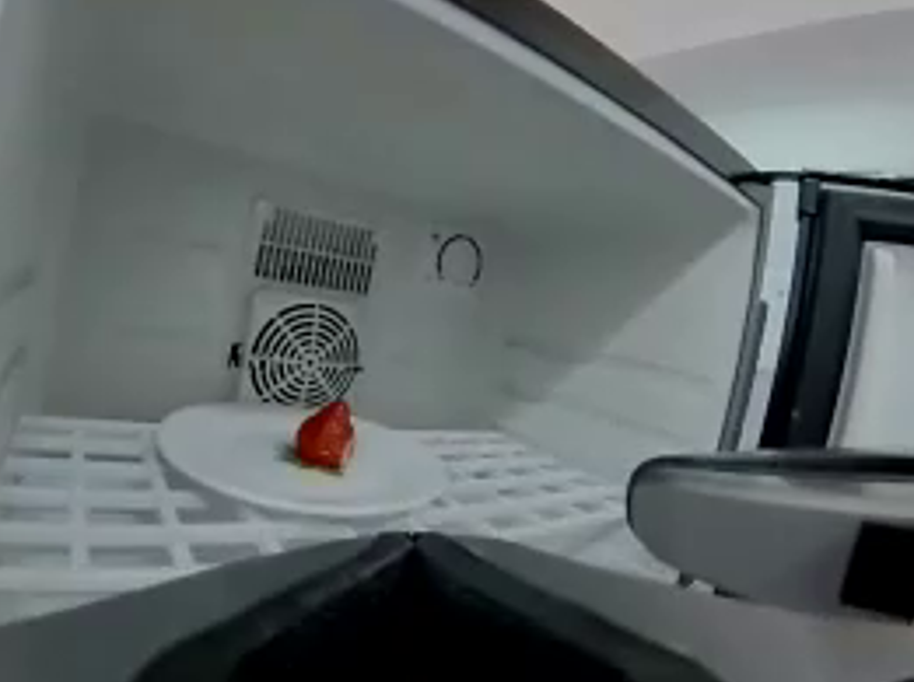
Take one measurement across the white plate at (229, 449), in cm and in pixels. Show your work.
True size: about 15.0 cm
Edge pixels: (160, 446), (445, 480)
Size in pixels = sqrt((445 - 160)^2 + (480 - 446)^2) = 287 px
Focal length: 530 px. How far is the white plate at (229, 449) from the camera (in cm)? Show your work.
Depth = focal length * true size / size in pixels = 530 * 15.0 / 287 = 27.7 cm
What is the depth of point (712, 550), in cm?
10.9
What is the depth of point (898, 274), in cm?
23.3
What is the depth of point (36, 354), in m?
0.257
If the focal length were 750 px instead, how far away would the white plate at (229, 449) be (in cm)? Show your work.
Depth = focal length * true size / size in pixels = 750 * 15.0 / 287 = 39.2 cm
